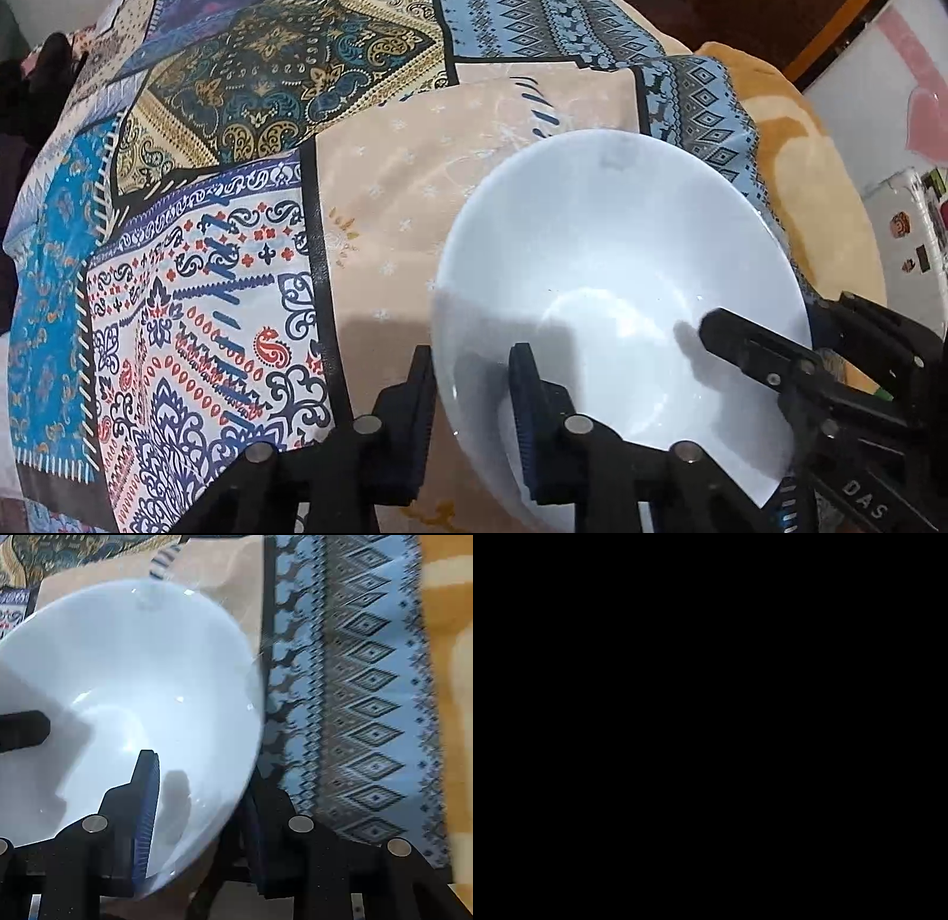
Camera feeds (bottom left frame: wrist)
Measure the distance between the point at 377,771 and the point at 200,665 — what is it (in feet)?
0.279

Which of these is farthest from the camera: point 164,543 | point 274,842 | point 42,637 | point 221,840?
point 164,543

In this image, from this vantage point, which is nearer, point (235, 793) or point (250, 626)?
point (235, 793)

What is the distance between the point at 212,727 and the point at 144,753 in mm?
31

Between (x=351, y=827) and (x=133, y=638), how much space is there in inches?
5.01

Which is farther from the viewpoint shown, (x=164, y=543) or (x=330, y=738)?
(x=164, y=543)

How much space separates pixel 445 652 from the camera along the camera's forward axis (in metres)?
0.127

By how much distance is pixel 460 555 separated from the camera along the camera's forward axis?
0.414ft

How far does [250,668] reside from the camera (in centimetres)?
10.9

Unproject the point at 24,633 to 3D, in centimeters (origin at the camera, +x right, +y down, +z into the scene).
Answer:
(-10.7, -4.5, 13.7)

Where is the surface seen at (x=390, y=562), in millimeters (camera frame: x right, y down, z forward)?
(82, -80, 141)

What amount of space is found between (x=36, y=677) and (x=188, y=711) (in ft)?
0.278

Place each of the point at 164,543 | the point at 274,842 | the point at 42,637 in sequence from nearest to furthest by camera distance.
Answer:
the point at 274,842, the point at 42,637, the point at 164,543

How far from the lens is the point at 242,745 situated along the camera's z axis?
10.5 centimetres

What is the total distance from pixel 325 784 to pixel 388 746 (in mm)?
32

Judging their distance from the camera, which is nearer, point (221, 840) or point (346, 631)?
point (221, 840)

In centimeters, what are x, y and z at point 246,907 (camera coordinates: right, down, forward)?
(0.5, 6.2, 10.2)

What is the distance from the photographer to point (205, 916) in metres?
0.102

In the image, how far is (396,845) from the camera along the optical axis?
0.075 meters

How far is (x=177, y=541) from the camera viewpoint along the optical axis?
24.3 cm

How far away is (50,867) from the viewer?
0.060 meters

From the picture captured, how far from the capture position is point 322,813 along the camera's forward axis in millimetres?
121

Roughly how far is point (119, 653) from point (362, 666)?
118mm
